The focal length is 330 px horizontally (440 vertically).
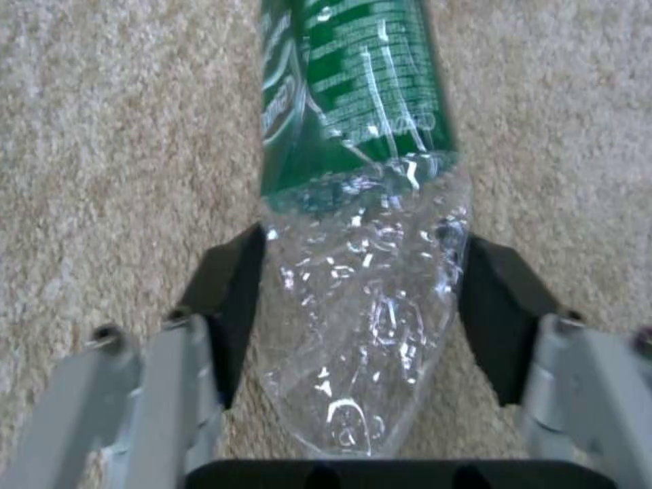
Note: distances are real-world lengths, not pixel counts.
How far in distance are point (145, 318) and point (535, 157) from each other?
17.9 centimetres

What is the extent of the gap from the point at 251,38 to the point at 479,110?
113 mm

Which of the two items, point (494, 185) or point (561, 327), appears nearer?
point (561, 327)

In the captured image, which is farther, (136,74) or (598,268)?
(136,74)

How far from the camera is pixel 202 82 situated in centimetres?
16.0

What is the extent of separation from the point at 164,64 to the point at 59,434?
5.64 inches

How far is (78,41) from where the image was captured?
16.6 centimetres

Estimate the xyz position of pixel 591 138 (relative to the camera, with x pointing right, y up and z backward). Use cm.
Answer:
(12.0, 3.6, -14.8)

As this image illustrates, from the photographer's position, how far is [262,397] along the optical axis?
131 mm

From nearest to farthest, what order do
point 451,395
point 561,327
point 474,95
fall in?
point 561,327, point 451,395, point 474,95

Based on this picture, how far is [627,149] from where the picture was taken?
0.147 metres

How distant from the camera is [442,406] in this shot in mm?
129

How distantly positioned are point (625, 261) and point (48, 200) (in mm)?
254

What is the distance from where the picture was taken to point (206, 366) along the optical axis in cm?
8.0

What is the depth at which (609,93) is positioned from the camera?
152 mm

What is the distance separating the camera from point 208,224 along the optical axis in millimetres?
147

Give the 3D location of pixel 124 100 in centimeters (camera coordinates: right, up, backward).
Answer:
(-9.8, 5.3, -15.9)

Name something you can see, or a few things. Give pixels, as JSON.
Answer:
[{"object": "crushed green-labelled plastic bottle", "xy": [353, 135]}]
